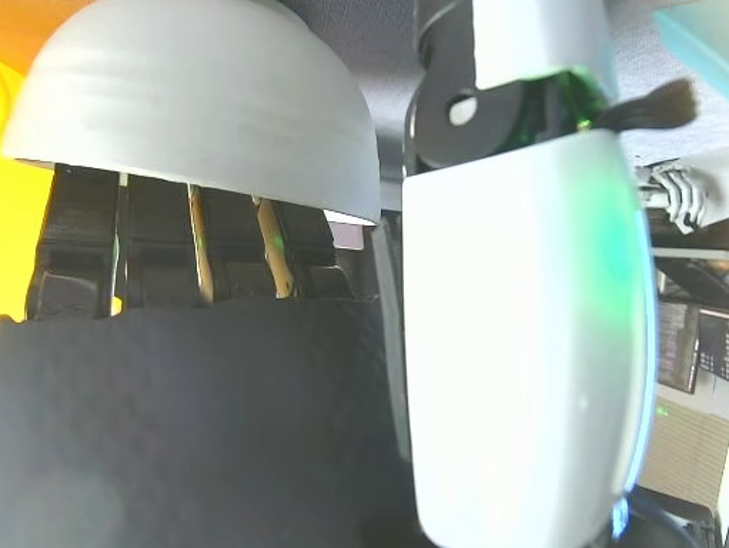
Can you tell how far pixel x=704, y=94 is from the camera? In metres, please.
Looks like 0.198 m.
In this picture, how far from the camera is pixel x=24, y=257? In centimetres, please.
Pixel x=24, y=257 sits about 18.6 cm away.
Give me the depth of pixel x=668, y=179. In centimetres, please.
108.7 cm, roughly.
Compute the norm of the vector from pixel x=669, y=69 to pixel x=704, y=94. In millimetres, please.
Around 40 mm.
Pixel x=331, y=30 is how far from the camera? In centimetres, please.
I'd estimate 15.5 cm.
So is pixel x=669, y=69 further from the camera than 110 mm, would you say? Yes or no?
Yes.
